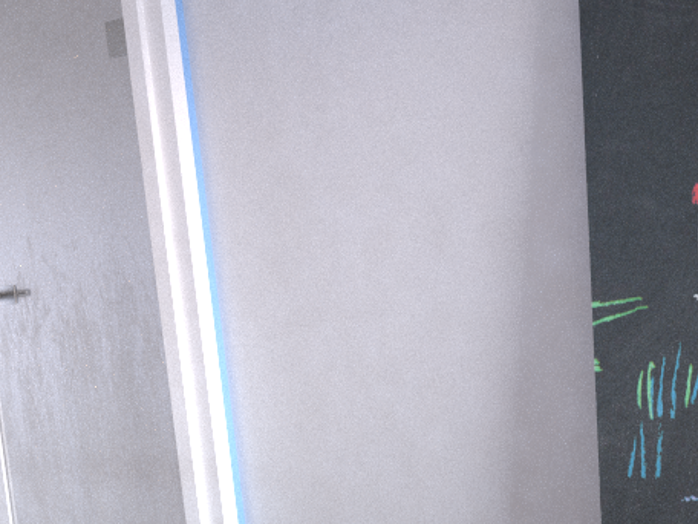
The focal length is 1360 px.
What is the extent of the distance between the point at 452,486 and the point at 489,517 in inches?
5.0

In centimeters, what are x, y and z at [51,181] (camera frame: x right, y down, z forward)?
(-91, -24, 411)

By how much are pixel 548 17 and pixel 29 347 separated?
6.57 feet

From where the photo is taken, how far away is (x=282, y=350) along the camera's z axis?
12.3ft

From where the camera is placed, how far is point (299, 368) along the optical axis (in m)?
3.71

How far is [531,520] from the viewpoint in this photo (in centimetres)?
326

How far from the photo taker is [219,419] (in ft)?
12.6

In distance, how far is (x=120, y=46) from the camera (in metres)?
3.89

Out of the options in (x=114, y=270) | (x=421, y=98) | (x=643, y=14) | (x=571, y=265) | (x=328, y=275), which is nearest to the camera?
(x=643, y=14)

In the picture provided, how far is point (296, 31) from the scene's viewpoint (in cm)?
361

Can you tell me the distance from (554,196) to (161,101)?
4.08ft

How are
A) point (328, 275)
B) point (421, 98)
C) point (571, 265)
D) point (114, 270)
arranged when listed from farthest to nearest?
point (114, 270), point (328, 275), point (421, 98), point (571, 265)

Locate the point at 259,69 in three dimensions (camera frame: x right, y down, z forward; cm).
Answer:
(-24, -52, 371)

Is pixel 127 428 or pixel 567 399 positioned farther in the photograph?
pixel 127 428

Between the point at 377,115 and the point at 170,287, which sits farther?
the point at 170,287

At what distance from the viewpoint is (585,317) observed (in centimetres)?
312

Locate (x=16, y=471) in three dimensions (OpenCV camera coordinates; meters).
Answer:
(-1.09, 0.68, 4.34)

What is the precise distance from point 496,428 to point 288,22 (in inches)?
47.2

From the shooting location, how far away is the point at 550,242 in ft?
10.4

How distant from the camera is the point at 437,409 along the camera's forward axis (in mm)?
3414

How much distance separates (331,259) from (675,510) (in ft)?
3.90

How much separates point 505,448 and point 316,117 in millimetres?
998

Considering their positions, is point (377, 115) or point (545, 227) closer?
point (545, 227)
